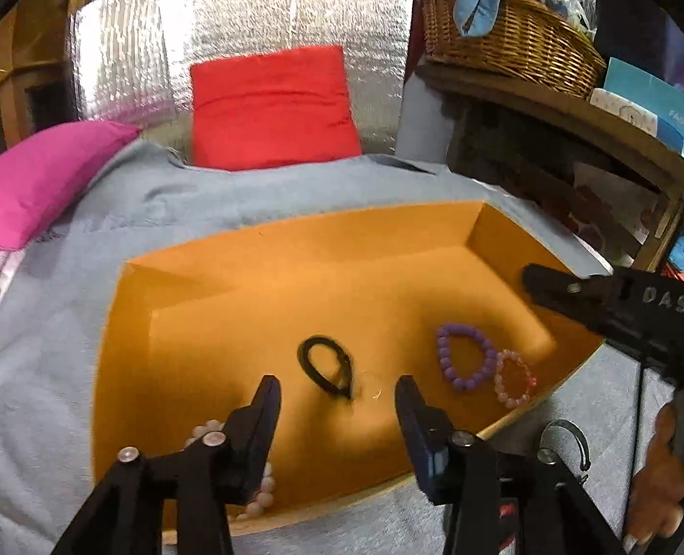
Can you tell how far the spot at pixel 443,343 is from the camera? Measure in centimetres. about 21.0 cm
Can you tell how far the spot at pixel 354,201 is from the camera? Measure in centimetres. about 40.7 cm
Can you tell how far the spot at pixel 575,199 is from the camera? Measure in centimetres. about 60.8 cm
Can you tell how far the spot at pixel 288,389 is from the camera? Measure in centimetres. about 18.6 cm
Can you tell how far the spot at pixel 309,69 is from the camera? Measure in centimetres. about 63.2 cm
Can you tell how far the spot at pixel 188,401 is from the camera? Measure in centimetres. about 17.1 cm
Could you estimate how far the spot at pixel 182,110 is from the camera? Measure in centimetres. about 65.9 cm
